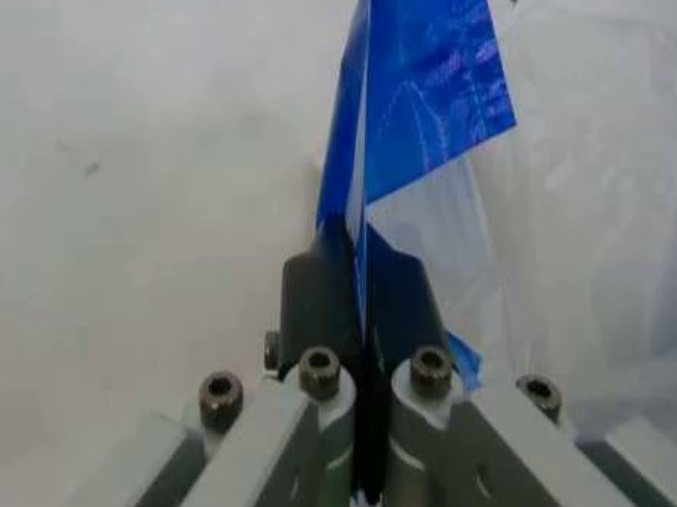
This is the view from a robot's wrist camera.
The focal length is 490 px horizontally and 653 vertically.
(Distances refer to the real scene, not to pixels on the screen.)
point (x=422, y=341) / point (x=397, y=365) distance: 0.9 cm
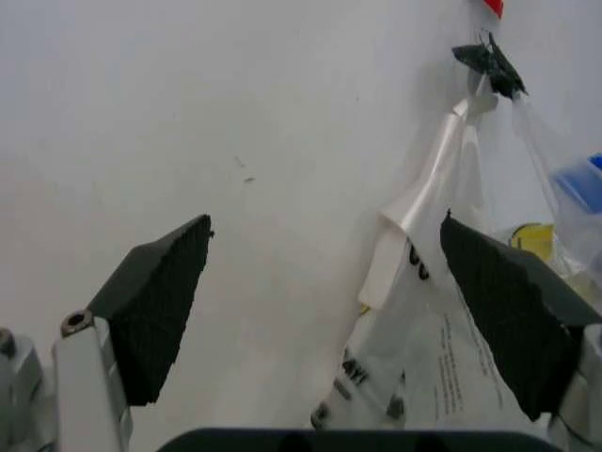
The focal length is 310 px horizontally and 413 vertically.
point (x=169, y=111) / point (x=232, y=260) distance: 15.1 cm
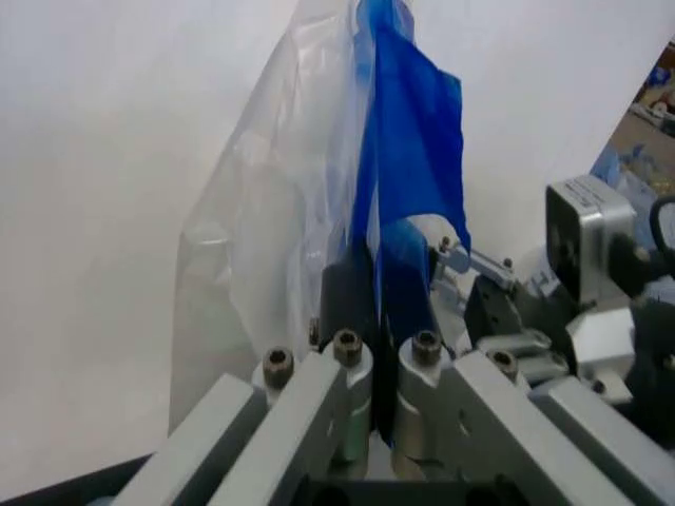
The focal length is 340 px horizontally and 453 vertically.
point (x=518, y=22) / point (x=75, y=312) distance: 48.4 cm
